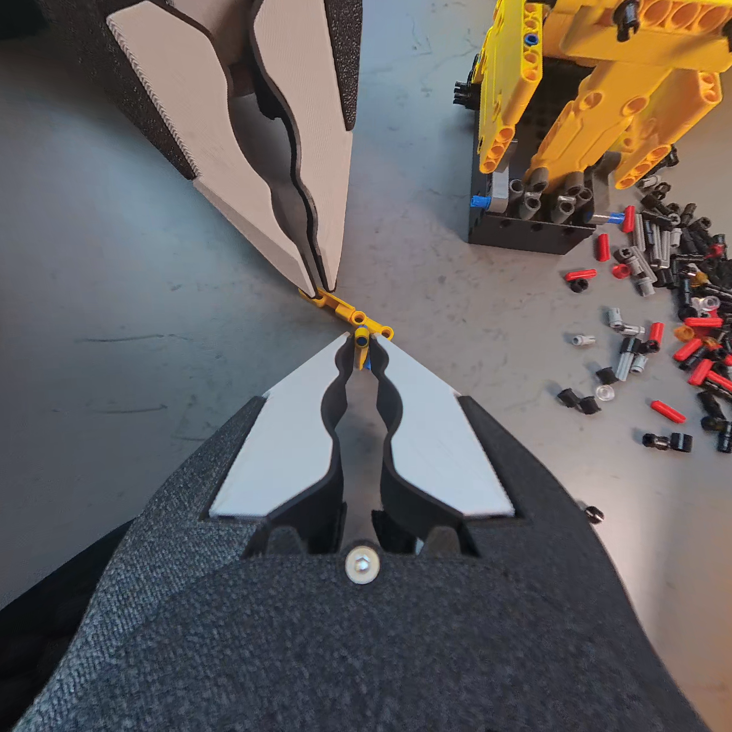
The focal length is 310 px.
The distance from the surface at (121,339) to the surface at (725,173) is 368 millimetres.
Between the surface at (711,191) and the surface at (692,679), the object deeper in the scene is the surface at (711,191).
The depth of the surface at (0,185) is 171 millimetres.
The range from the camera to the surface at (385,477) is 75 millimetres.
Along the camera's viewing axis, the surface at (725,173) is 192 millimetres out.
